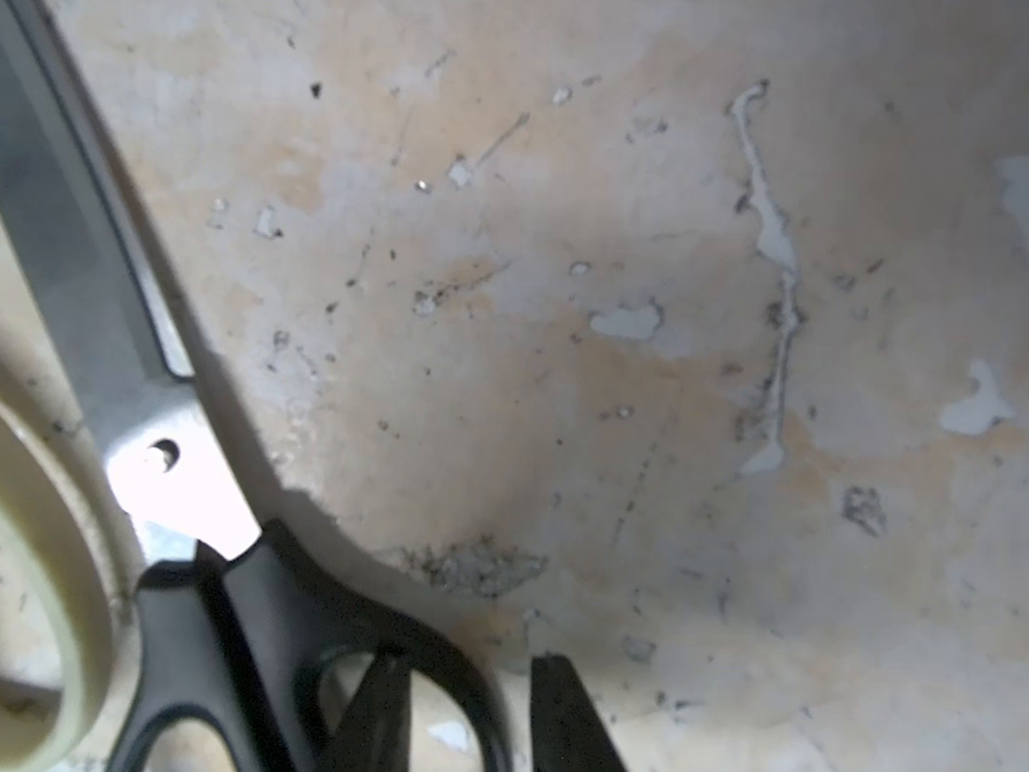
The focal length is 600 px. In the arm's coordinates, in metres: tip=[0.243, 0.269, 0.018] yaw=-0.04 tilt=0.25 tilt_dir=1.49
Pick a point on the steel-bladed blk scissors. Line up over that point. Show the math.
Steel-bladed blk scissors: at (248, 619)
Spot straight below the gripper: (460, 663)
Error right in the image: about -0.034 m
Error up in the image: about 0.009 m
Image right, in the arm's axes = (cos(yaw), sin(yaw)) = (cos(-0.04), sin(-0.04)) = (0.999, -0.040)
Image up, in the arm's axes = (-sin(yaw), cos(yaw)) = (0.040, 0.999)
Move = error right * image right + error up * image up = -0.034 * (0.999, -0.040) + 0.009 * (0.040, 0.999) = (-0.034, 0.010) m
Goal = tip + move = (0.243, 0.269) + (-0.034, 0.010) = (0.209, 0.279) m
Length of the move = sqrt((-0.034)^2 + 0.010^2) = 0.035 m
Lined up to begin with (within 0.02 m)? 0.035 >= 0.02, so no
